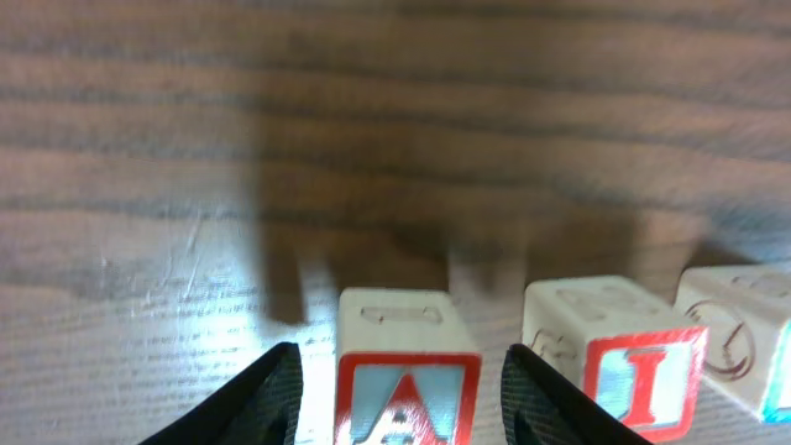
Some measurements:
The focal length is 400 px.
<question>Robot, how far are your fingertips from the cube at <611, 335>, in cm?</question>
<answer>4.8</answer>
